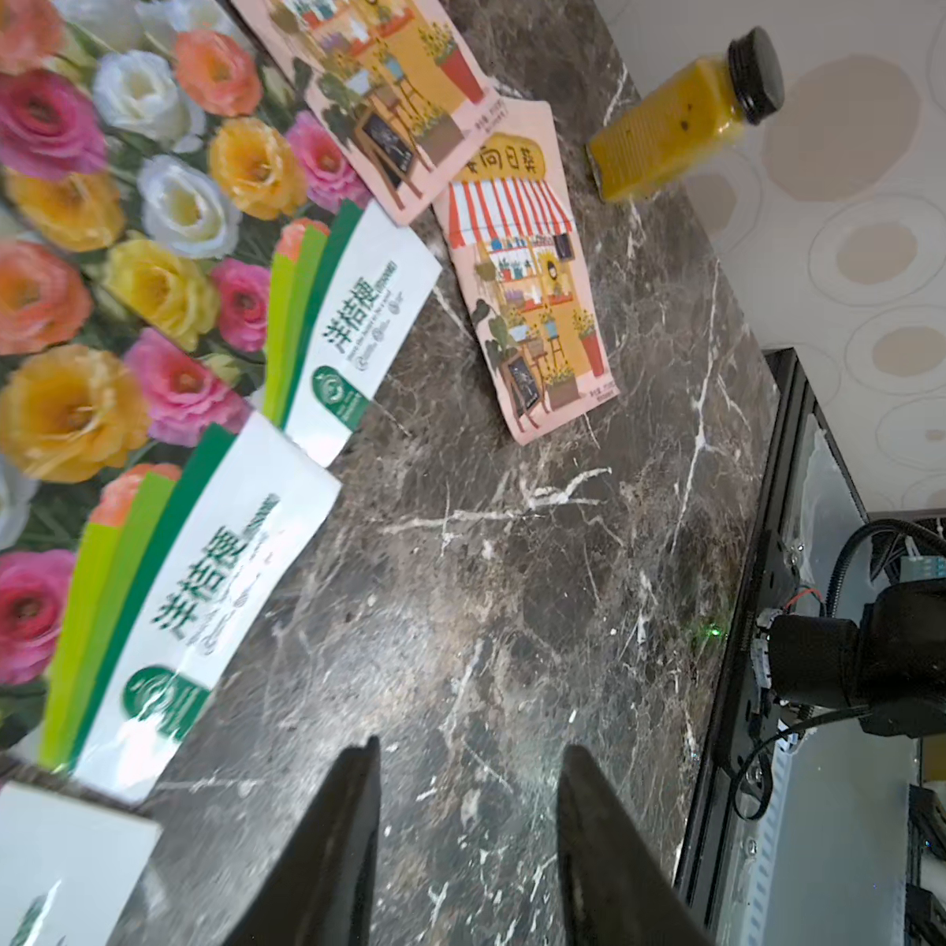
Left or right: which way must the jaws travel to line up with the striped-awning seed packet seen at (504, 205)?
Right.
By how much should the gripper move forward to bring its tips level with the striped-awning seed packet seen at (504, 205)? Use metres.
About 0.261m.
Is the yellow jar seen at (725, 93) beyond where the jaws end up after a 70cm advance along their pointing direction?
No.
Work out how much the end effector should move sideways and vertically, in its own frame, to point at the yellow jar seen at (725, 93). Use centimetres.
14.8cm to the right, then 13.2cm up.
